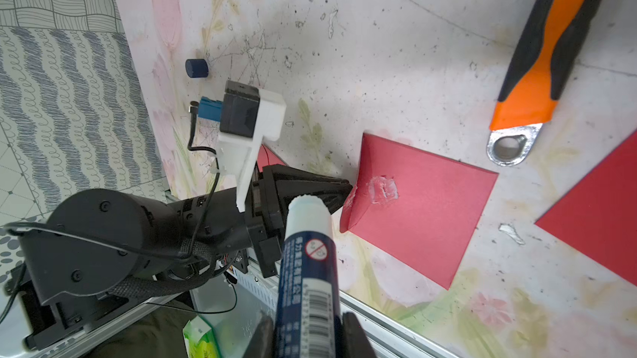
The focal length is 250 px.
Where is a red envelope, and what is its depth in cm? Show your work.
Location: (417, 201)
Opposite edges: (398, 259), (431, 153)
Size in the image = √((431 - 398)² + (259 - 153)²) = 111 px
Physical size ≈ 10.7 cm
Depth = focal length × physical size / size in the image = 250 × 10.7 / 111 = 24.1 cm
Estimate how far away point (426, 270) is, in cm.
24.1
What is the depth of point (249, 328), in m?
0.599
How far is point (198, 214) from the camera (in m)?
0.227
